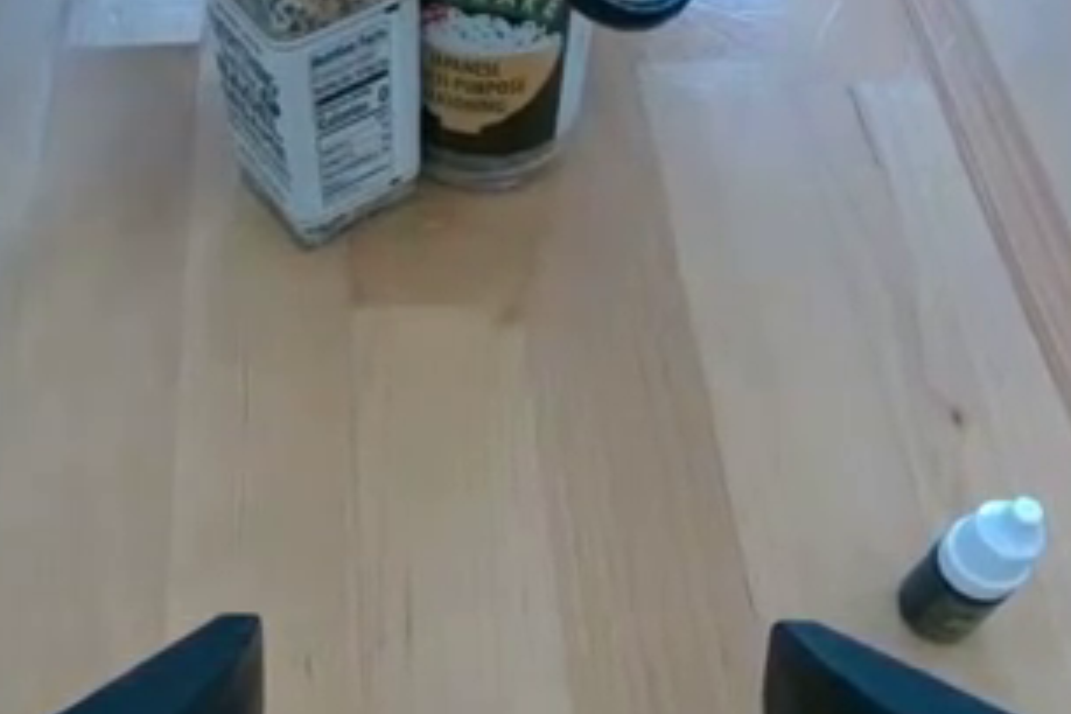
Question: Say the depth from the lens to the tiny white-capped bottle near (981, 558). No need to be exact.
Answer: Roughly 24cm.

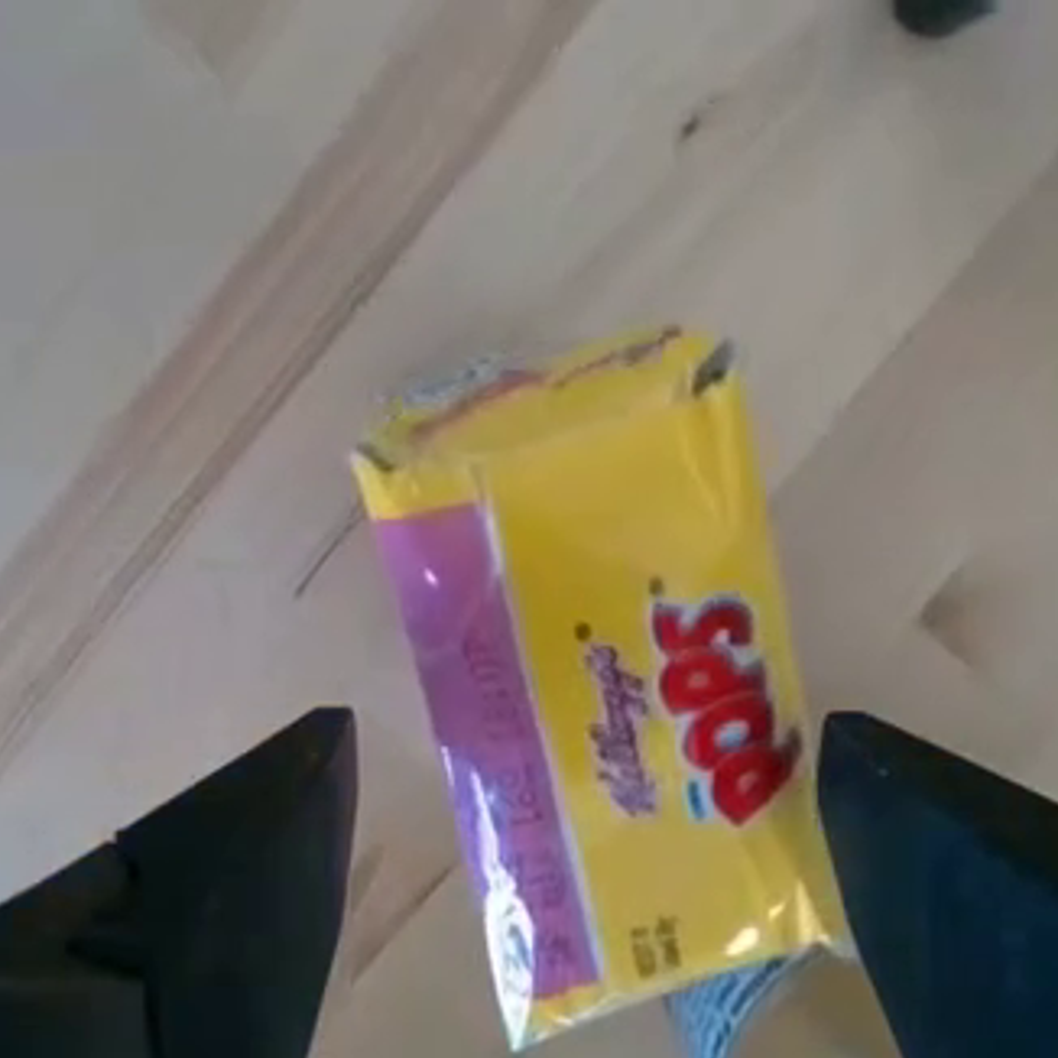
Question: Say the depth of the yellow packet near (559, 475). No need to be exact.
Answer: Roughly 10cm.

